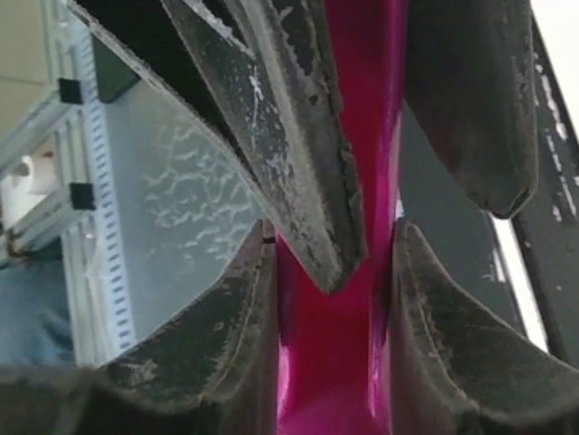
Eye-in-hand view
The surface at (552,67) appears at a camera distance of 38 cm.
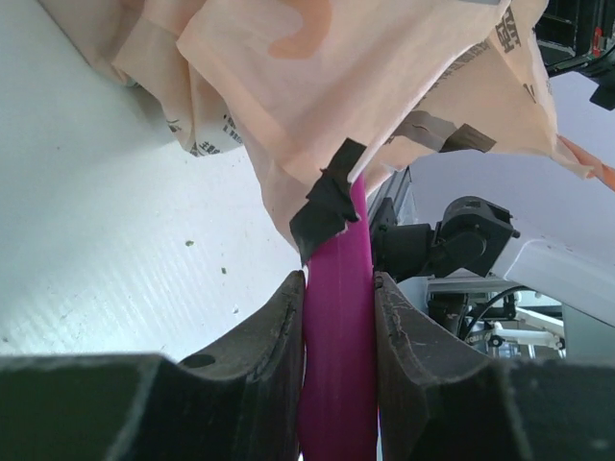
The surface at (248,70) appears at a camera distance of 13 cm.
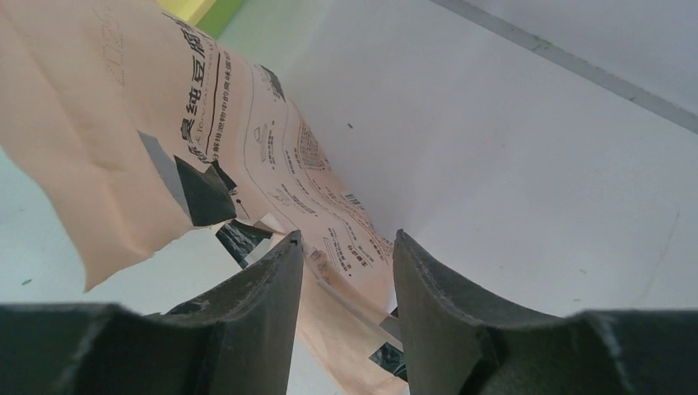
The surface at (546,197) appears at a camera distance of 35 cm.
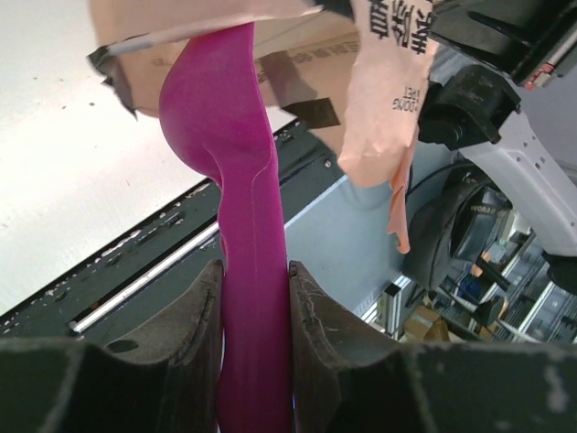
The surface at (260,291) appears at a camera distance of 12 cm.
